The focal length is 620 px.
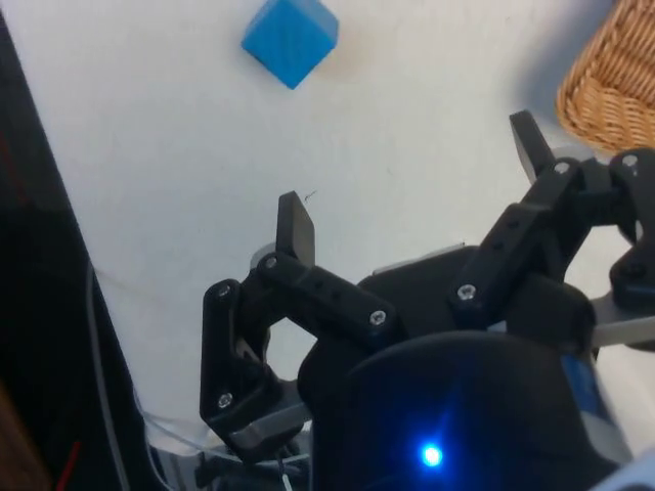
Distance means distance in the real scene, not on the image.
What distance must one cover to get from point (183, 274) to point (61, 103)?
0.665 ft

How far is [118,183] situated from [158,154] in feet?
0.176

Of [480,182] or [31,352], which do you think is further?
[31,352]

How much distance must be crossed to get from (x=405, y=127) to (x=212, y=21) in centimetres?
17.7

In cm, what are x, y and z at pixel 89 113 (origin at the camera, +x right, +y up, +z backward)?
(-20.6, 12.3, -53.9)

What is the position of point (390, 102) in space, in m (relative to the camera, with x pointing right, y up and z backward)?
(0.050, 0.127, -0.516)

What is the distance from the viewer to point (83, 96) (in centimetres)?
52.9

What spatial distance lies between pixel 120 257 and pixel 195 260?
0.078m

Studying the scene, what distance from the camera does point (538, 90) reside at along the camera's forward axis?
0.502 metres

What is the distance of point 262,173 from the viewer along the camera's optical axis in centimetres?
56.6

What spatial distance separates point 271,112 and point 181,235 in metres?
0.167

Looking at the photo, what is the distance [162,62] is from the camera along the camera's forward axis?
19.92 inches

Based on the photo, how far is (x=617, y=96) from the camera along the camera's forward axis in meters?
0.483

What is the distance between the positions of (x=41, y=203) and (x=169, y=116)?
3.920 ft

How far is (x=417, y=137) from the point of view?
534 mm

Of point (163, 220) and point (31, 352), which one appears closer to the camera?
point (163, 220)

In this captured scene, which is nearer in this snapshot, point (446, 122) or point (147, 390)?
point (446, 122)

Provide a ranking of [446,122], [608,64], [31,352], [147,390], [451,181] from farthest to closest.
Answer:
1. [31,352]
2. [147,390]
3. [451,181]
4. [446,122]
5. [608,64]

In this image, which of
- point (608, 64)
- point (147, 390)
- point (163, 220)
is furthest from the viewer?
point (147, 390)

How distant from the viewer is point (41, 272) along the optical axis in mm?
1430

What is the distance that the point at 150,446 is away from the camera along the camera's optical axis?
0.861 m

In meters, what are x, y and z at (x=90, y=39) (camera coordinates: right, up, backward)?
(-0.189, 0.172, -0.498)

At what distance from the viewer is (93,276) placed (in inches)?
27.11
